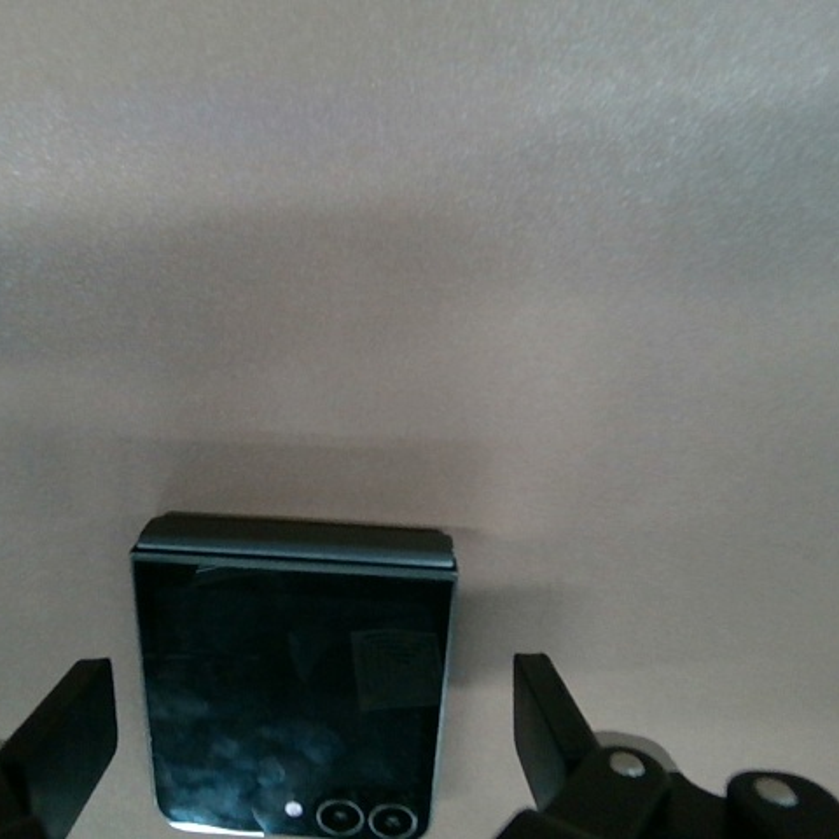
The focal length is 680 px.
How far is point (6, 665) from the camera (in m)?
0.175
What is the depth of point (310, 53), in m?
0.128
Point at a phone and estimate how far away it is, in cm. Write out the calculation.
Position in the image: (294, 637)
Edge pixels: (144, 669), (444, 688)
Apparent span = sqrt((444 - 144)^2 + (688 - 669)^2) = 301 px
True span ≈ 6.8 cm
Distance from the camera = focal length * true span / apparent span = 680 * 6.8 / 301 = 15.4 cm
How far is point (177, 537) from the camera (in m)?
0.149
